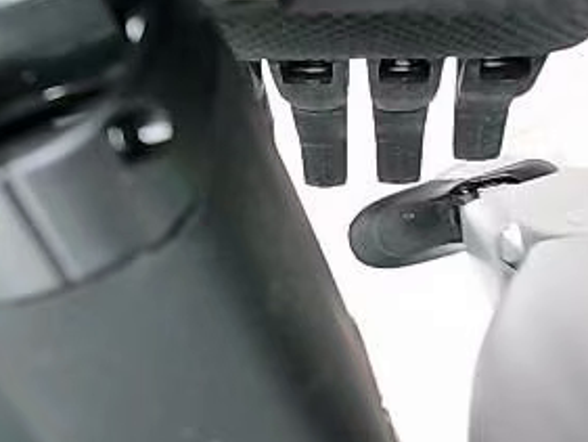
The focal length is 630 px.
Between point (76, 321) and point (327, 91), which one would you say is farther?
point (327, 91)

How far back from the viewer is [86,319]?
60 mm

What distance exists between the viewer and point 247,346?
0.223 feet

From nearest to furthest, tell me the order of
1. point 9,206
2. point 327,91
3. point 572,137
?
point 9,206
point 327,91
point 572,137

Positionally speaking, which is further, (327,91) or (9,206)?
(327,91)

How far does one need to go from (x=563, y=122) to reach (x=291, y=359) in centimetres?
53.6

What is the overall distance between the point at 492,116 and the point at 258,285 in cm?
10.1

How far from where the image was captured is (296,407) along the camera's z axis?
73 millimetres

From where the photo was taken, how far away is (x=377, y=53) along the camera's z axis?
95mm

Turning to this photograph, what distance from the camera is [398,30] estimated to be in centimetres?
8.5

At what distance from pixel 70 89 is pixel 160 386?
0.030 metres

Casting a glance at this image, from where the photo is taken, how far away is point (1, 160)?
53 mm

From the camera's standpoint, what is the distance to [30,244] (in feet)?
0.180

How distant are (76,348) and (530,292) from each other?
121 millimetres

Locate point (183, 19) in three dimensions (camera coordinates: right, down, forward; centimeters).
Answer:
(-1.0, -1.9, 6.1)

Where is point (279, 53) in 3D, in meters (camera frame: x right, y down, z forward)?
(-0.002, -0.024, 0.091)

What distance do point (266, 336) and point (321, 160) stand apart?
104 millimetres

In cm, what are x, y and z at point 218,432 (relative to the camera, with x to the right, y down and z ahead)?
(-0.8, 2.3, 7.0)

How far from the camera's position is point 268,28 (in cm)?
8.1

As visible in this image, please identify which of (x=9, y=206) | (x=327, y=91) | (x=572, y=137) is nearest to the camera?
(x=9, y=206)

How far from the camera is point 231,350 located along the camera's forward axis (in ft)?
0.219

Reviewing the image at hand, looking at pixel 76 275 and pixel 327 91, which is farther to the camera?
pixel 327 91
